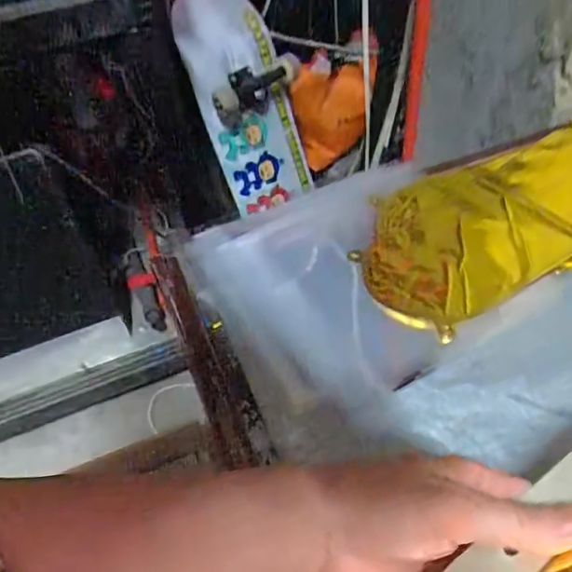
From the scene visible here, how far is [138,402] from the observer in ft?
4.253

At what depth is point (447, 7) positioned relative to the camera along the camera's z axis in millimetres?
747

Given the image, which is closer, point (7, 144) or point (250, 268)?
point (250, 268)

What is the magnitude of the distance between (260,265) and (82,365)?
34.47 inches

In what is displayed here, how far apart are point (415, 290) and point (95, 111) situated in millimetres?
626

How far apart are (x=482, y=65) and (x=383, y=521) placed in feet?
2.195

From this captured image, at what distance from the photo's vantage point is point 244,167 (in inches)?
45.33

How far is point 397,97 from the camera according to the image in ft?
3.252

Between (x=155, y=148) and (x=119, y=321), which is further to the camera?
(x=119, y=321)

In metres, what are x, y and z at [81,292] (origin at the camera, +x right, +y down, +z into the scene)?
(-0.460, 0.016, 1.208)

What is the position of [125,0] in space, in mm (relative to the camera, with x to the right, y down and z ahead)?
(-228, -406, 764)

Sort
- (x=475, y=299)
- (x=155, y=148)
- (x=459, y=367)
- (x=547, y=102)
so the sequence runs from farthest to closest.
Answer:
(x=155, y=148)
(x=547, y=102)
(x=475, y=299)
(x=459, y=367)

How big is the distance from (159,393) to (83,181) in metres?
0.538

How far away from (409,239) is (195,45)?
762mm

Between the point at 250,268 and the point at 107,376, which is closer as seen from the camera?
the point at 250,268

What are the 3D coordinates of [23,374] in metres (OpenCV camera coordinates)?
(-0.568, 0.191, 1.165)

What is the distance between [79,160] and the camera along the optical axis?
3.213 ft

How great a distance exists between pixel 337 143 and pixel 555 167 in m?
0.953

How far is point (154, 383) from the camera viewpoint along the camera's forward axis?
1281 mm

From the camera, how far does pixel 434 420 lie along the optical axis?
372mm

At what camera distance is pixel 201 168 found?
1.099 metres

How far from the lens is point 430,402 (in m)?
0.382

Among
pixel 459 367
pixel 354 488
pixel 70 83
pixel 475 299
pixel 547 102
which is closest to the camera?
pixel 354 488
